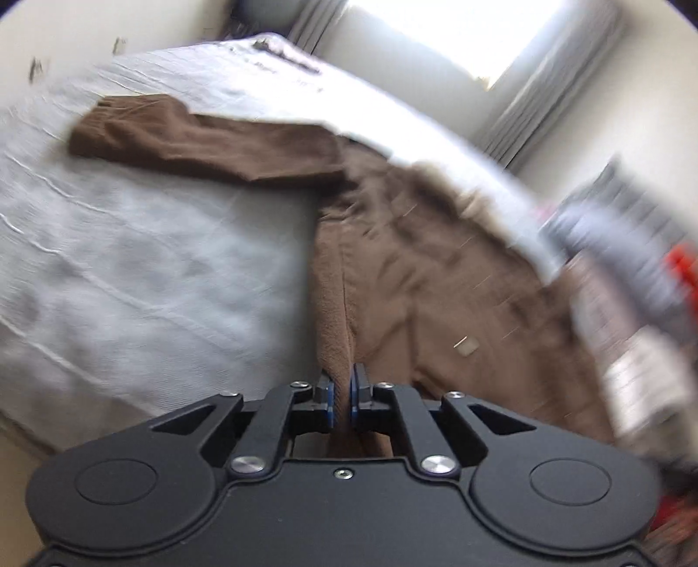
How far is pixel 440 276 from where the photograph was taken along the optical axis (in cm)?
38.2

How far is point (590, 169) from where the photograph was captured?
162.6 centimetres

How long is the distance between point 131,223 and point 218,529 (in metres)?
0.267

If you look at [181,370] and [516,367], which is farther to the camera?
[516,367]

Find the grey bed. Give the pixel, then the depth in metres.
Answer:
(131, 261), 0.210 metres

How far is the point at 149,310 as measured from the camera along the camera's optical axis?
0.197 m

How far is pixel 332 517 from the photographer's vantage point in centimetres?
4.6

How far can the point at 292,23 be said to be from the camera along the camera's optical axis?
65.85 inches

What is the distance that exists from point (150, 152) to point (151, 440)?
1.055ft

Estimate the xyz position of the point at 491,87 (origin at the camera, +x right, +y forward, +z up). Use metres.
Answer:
(1.204, 2.003, 1.652)

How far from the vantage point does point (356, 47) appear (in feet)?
6.292

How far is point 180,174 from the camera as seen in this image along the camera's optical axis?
300mm

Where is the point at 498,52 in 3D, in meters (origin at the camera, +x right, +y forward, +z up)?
(1.298, 1.874, 1.985)

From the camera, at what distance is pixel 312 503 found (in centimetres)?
4.9

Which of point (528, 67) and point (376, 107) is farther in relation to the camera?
point (528, 67)

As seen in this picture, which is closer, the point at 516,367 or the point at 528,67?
the point at 516,367

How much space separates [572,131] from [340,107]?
225.3 cm

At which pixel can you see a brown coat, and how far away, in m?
(435, 280), 0.368 m

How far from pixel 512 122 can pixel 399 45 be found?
1.060 metres
